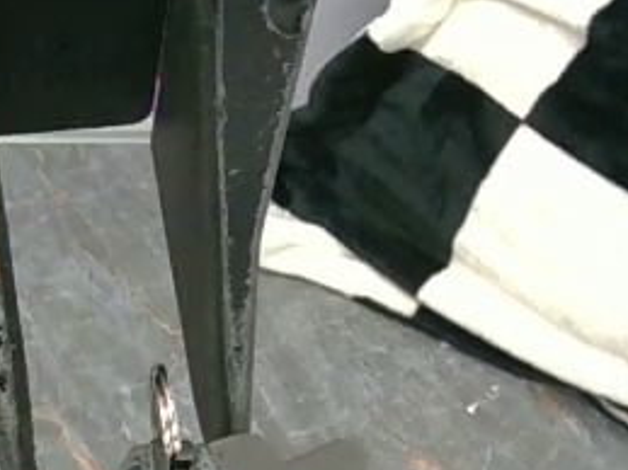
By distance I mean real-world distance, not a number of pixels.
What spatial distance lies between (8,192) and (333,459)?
0.832 feet

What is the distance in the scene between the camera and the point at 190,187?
184 mm

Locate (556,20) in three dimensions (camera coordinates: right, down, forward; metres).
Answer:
(0.123, -0.109, 0.576)

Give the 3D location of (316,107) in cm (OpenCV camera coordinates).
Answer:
(-0.1, -7.8, 67.0)

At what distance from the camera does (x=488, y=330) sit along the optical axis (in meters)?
0.614

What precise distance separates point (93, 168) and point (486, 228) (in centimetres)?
24.5

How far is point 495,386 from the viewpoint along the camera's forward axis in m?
0.619

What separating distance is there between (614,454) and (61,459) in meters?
0.313

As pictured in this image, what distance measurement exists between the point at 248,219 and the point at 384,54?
487 mm

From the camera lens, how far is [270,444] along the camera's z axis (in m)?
0.533

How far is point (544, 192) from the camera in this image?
580 millimetres

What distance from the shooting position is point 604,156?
1.849ft

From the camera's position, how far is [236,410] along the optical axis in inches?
7.02

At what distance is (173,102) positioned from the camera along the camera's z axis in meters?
0.190

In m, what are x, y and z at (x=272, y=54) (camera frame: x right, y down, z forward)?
(-0.007, -0.027, 0.166)

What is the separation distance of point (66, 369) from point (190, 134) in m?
0.387

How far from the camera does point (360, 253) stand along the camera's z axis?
2.104ft
